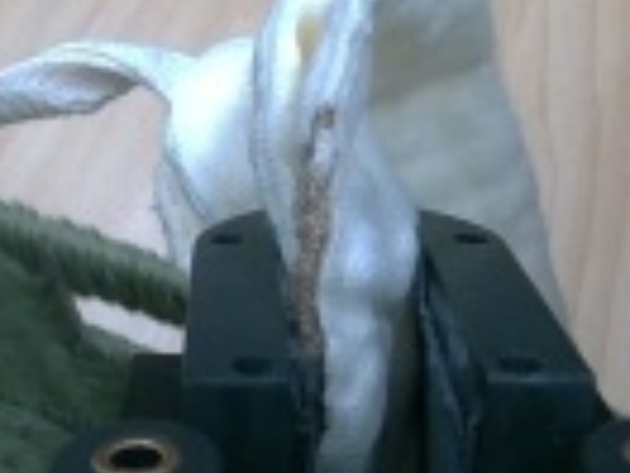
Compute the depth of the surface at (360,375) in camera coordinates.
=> 9.8 centimeters
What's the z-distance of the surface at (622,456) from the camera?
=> 7.6 centimeters
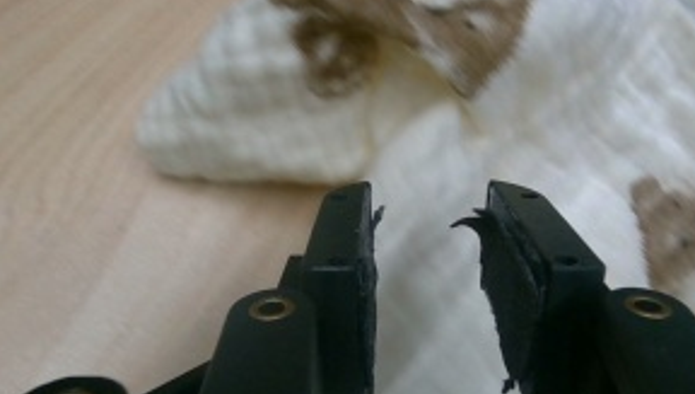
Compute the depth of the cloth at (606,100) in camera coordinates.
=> 18.0 centimeters
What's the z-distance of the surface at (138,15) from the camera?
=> 18.6 centimeters
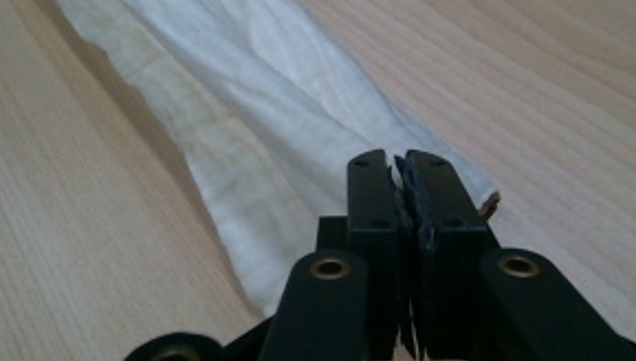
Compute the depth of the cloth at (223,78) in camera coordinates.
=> 19.3 centimeters
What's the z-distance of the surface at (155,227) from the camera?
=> 16.2 centimeters
